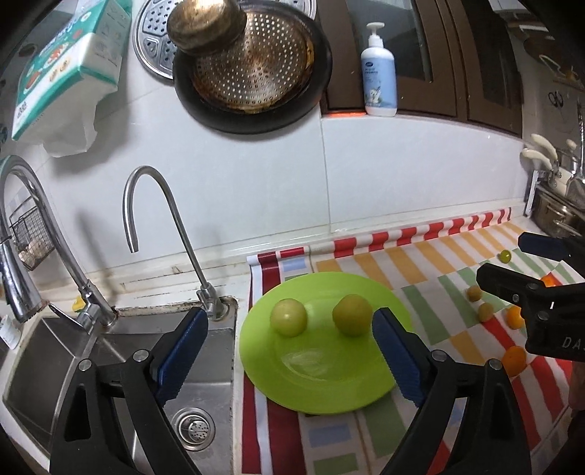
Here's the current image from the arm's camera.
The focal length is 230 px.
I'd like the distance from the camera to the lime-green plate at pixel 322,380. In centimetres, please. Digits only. 22.0
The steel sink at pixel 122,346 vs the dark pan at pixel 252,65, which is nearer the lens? dark pan
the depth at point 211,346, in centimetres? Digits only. 30.5
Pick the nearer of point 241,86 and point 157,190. point 241,86
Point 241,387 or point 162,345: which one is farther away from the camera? point 241,387
